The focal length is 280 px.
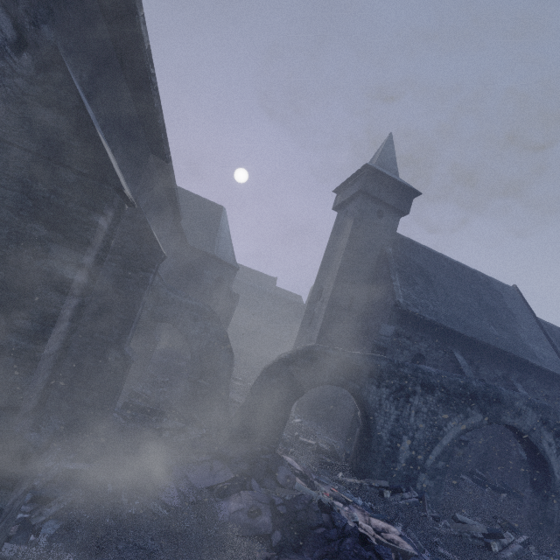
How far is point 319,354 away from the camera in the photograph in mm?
9461

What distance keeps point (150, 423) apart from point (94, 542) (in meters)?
4.14

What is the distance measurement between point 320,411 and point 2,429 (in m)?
14.8

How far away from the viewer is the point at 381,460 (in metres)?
9.44

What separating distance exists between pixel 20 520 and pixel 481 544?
10.7 m

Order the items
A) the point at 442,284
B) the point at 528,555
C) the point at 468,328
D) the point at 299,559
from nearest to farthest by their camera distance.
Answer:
the point at 299,559 < the point at 528,555 < the point at 468,328 < the point at 442,284

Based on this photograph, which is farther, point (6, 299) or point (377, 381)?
point (377, 381)

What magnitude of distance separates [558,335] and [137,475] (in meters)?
29.3

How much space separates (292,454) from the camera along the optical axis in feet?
33.2

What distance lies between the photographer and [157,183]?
8.35 m

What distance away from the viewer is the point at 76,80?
3484 millimetres

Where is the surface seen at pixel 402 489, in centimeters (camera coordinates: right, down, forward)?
(395, 674, 900)

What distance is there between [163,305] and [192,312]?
3.34 feet

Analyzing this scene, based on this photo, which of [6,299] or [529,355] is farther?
[529,355]

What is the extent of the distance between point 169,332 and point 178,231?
729 centimetres

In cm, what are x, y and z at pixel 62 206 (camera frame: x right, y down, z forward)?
(-234, -80, 302)

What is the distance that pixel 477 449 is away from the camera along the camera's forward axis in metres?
15.2

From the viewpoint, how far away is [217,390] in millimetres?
9758

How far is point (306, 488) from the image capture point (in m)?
7.26

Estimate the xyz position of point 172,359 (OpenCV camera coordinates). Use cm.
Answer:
(-604, 446, 1578)

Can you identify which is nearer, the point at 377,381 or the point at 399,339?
the point at 377,381

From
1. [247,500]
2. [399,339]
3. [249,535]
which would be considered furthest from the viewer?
[399,339]

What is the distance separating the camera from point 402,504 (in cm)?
861
